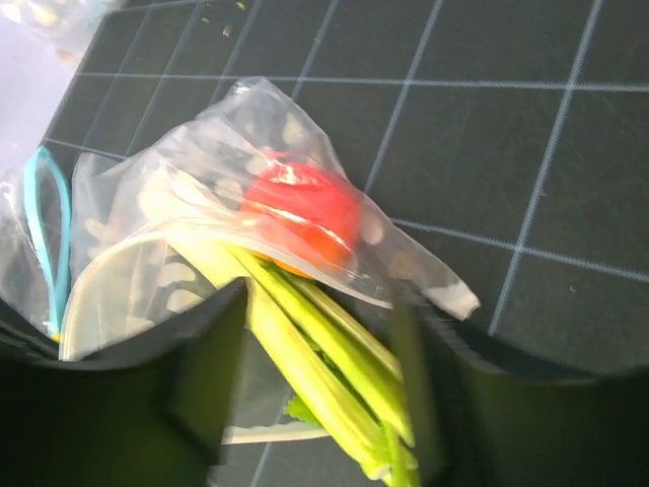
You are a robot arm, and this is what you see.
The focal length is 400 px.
is the spot at pixel (441,454) closer than 6 centimeters to the camera
Reply YES or NO.
NO
So which is further, the spot at pixel (139,417) or the spot at pixel (244,19)?
The spot at pixel (244,19)
From where the camera stands, is the spot at pixel (241,407) or the spot at pixel (52,79) closer?
The spot at pixel (241,407)
Which one is more distant from the lens: the spot at pixel (441,93) or the spot at pixel (615,175)?
The spot at pixel (441,93)
